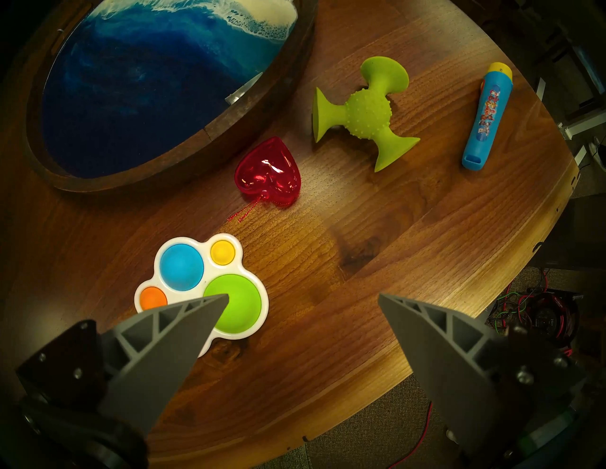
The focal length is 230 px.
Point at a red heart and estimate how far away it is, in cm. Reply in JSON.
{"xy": [268, 175], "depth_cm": 21.4}
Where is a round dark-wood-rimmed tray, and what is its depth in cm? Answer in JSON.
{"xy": [240, 123], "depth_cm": 19.3}
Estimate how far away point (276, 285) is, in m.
0.235
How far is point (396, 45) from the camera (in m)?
0.243
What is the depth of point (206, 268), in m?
0.227
